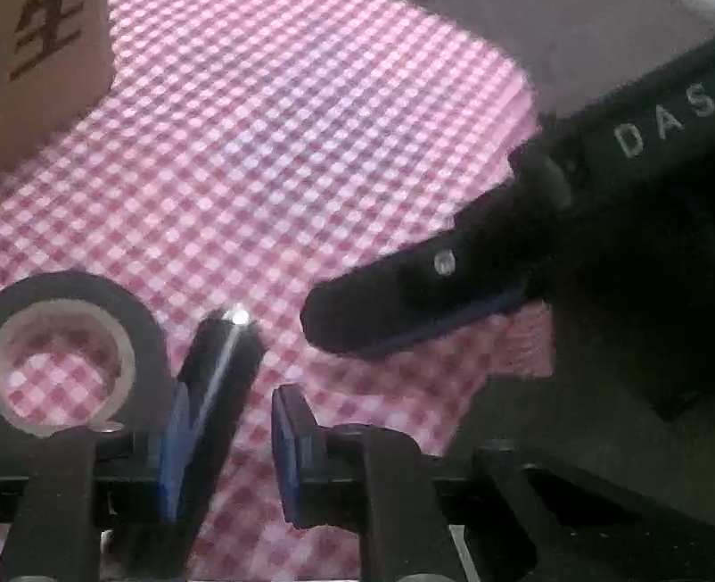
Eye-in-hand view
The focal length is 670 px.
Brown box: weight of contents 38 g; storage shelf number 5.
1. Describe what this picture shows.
A black gripper is over a pink and white checked cloth with a roll of black tape, a dark cylindrical object and part of a brown box on it, while another black robot part reaches in from the right.
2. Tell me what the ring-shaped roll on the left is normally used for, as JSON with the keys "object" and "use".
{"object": "roll of tape", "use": "sticking, sealing or wrapping things"}
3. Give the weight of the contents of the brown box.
The contents of the brown box weigh 38 g.
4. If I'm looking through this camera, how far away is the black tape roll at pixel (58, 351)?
about 18.6 cm
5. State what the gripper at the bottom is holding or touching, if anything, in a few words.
Possibly the dark cylinder between its jaws.
